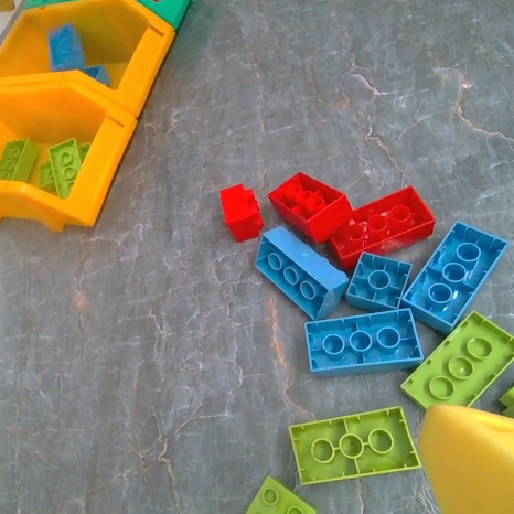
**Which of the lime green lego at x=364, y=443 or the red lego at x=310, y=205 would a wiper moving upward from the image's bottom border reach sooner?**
The lime green lego.

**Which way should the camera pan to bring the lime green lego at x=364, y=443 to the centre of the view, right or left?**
Right.

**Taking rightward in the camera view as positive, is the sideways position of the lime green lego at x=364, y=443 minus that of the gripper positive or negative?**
Positive.

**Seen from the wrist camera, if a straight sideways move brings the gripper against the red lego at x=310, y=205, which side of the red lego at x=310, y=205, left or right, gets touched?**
Left.

